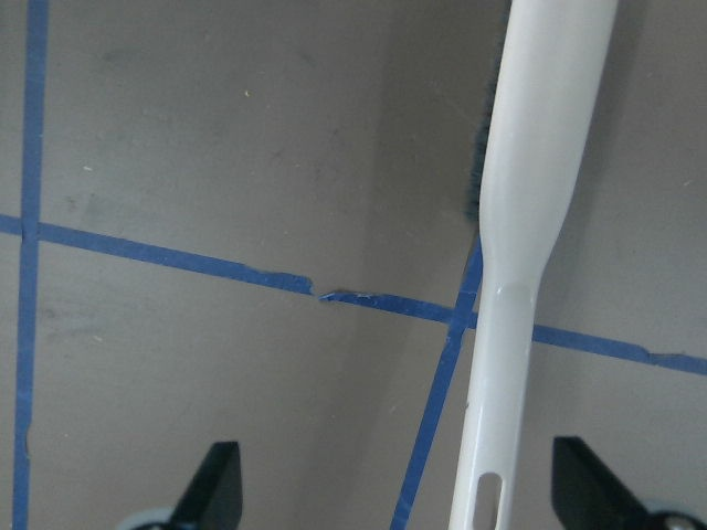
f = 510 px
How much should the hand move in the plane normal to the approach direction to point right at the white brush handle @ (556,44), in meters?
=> Move the gripper 0.06 m to the right and 0.14 m up.
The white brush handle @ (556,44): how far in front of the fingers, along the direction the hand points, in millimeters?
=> About 51 mm, forward only.
